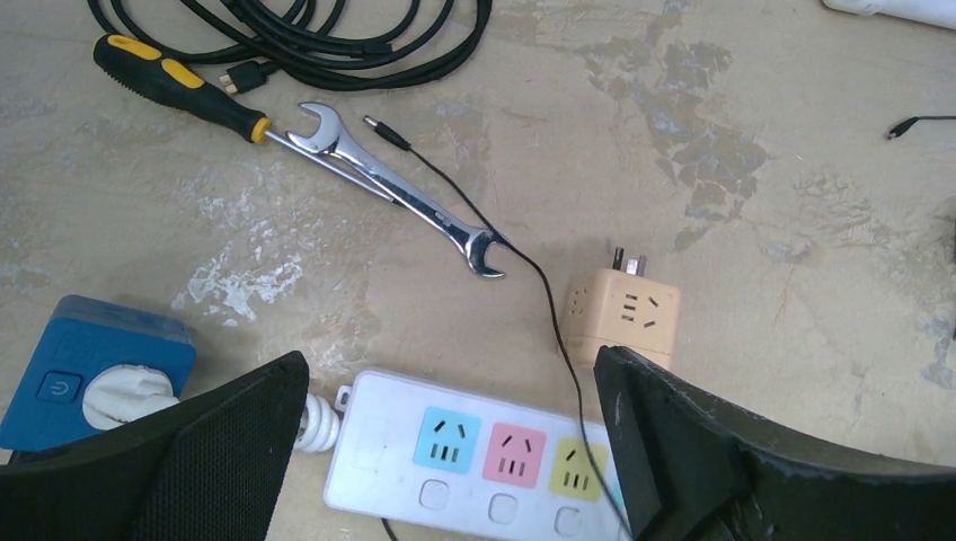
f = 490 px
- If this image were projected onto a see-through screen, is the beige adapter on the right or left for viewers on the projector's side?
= right
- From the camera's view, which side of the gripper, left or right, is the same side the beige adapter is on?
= right
